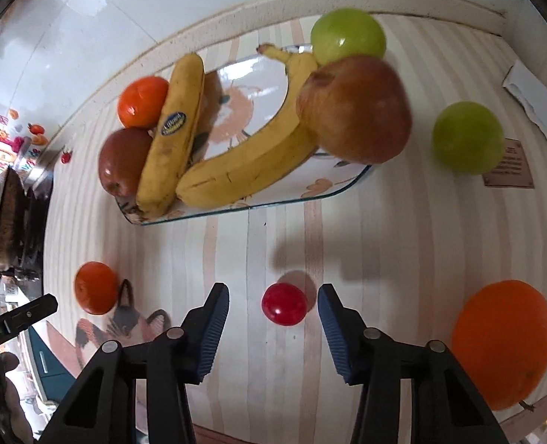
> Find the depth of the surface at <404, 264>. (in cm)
13.7
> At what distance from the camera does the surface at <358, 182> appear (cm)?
15.8
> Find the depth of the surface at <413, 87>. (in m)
0.156
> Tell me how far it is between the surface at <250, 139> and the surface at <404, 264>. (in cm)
13.4
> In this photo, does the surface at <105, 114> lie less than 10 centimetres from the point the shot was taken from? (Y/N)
N.
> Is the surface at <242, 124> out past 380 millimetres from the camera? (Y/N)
N.
